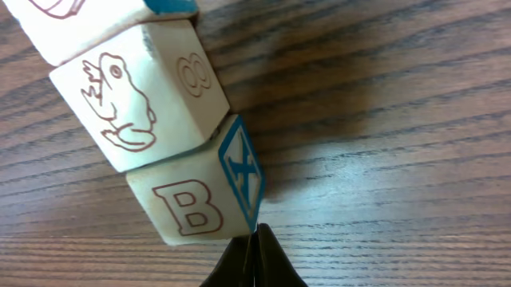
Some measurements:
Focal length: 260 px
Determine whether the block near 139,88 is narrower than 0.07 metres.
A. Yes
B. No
A

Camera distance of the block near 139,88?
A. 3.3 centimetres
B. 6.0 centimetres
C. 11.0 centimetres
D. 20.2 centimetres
B

